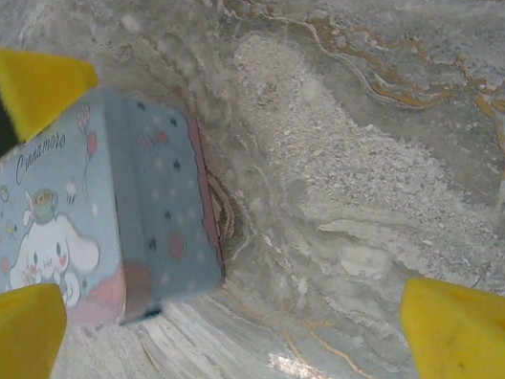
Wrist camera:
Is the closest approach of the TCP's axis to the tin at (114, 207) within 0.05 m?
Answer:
no
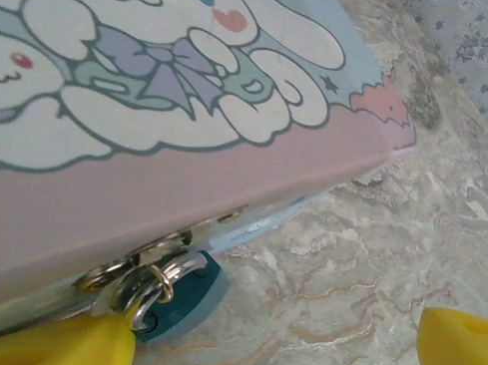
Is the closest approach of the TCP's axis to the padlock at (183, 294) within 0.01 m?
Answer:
no
